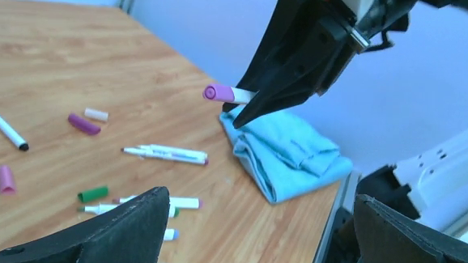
- What distance separates the white marker seen at column 6, row 128 from the camera?
- That's 35 cm.
- Relative to the gripper, is the purple cap seen at column 219, row 92 on the left?
- yes
- Does the white marker seen at column 6, row 128 appear on the right-hand side relative to the gripper?
- no
